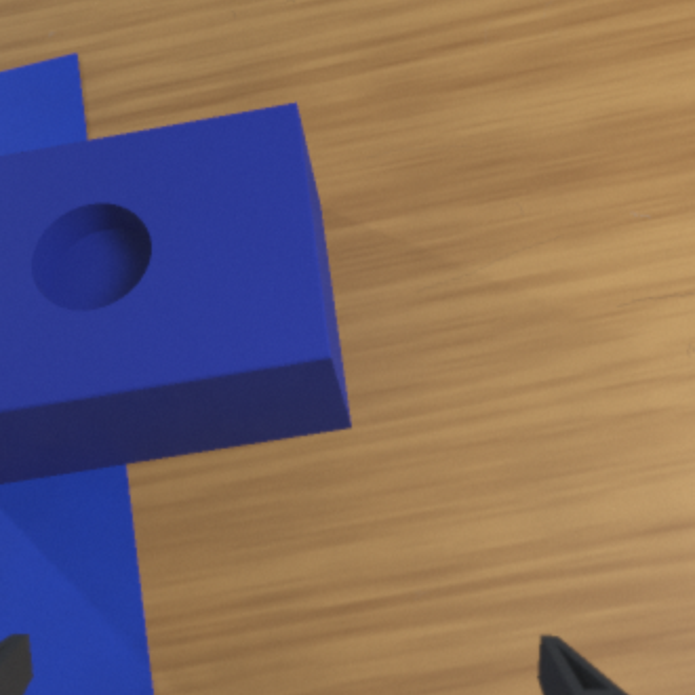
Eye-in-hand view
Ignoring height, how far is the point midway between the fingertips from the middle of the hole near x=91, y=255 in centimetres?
Approx. 11.3cm.

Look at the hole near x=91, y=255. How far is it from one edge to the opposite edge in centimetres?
Approx. 3.0cm.

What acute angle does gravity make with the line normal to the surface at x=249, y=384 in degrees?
Approx. 90°.

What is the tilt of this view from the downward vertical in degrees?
Approx. 27°.

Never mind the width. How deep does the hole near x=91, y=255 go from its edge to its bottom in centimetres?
Approx. 1.1cm.

